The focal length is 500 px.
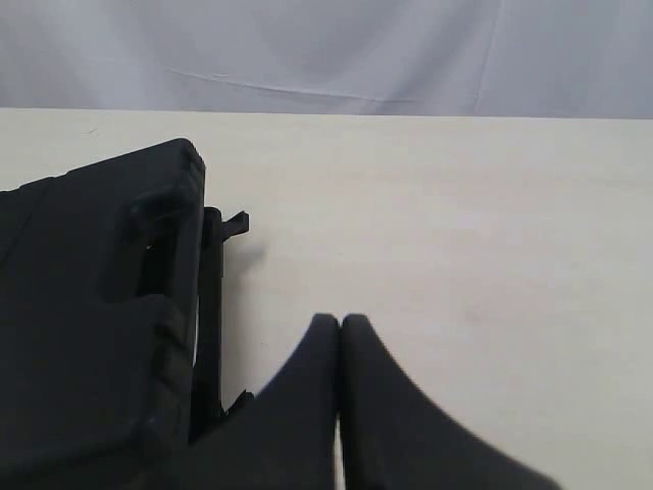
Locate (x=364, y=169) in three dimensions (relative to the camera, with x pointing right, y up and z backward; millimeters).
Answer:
(43, 61, -558)

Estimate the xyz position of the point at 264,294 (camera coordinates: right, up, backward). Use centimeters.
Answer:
(-4.7, -5.4, -38.8)

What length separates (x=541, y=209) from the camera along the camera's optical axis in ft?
1.56

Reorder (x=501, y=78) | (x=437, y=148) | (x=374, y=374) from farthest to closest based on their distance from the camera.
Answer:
(x=501, y=78) → (x=437, y=148) → (x=374, y=374)

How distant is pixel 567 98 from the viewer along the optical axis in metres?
0.98

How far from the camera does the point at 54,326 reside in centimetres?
23.8

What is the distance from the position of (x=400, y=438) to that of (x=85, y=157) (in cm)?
63.3

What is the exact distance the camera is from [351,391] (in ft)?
0.28

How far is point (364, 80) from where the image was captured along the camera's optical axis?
108.9 centimetres

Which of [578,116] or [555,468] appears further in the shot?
[578,116]

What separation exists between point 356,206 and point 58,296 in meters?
0.29

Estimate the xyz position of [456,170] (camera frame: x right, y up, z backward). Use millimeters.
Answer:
(142, 58, -548)

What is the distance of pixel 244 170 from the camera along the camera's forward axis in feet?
1.86

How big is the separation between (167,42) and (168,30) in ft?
0.08

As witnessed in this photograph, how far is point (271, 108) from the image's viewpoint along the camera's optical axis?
1.15 metres

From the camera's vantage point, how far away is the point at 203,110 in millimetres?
1163

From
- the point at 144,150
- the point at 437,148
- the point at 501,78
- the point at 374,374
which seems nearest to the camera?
the point at 374,374

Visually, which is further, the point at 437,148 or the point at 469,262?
the point at 437,148

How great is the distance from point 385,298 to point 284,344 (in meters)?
0.09

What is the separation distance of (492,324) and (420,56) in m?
0.80

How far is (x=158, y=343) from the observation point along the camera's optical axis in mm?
216

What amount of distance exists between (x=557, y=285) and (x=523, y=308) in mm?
42

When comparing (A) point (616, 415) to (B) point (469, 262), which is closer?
(A) point (616, 415)
